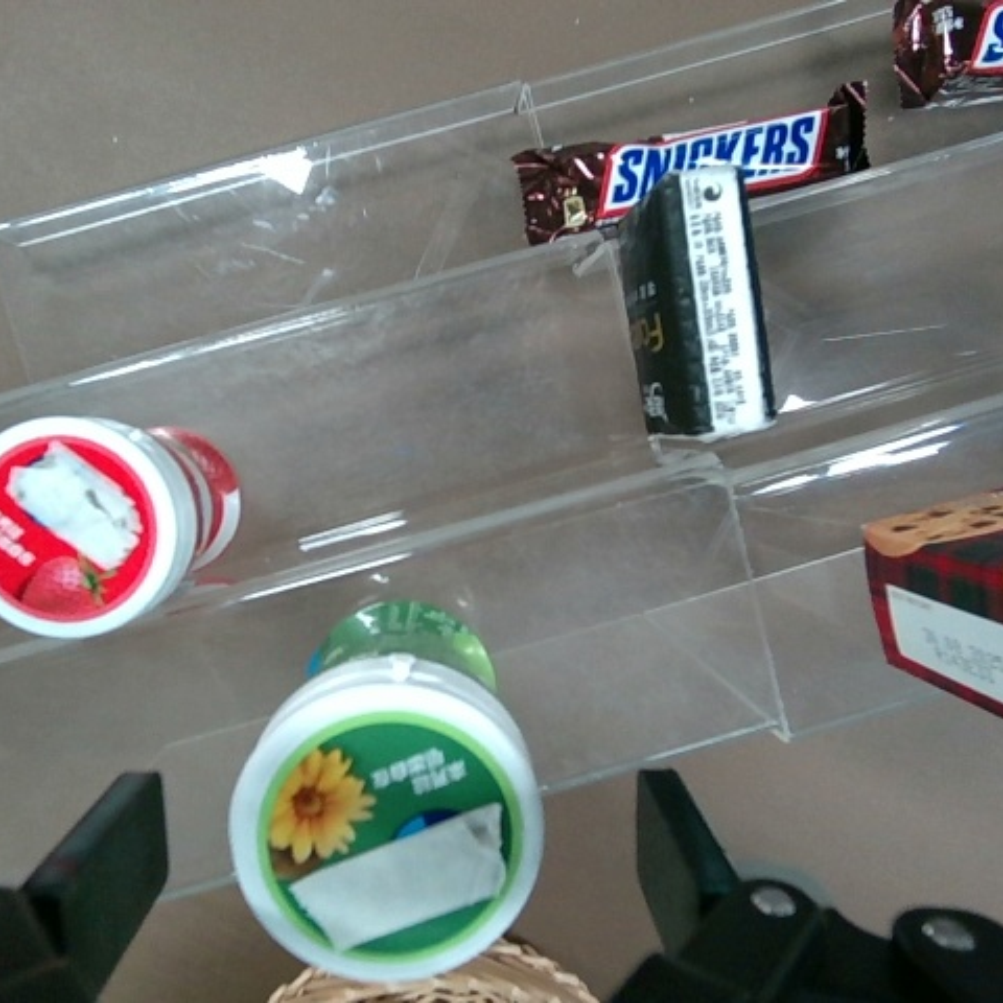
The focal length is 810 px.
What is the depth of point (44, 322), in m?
0.354
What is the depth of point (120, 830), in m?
0.120
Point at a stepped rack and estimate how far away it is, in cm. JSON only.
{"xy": [406, 395], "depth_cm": 36.1}
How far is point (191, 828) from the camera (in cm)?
22.5
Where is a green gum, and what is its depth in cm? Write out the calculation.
Pixel: (387, 818)
Edge pixels: (275, 716), (527, 897)
Span in pixels = √((527 − 275)² + (897 − 716)²) = 310 px
Actual span ≈ 5.5 cm
Depth = focal length × actual span ÷ span in pixels = 810 × 5.5 ÷ 310 = 14.4 cm
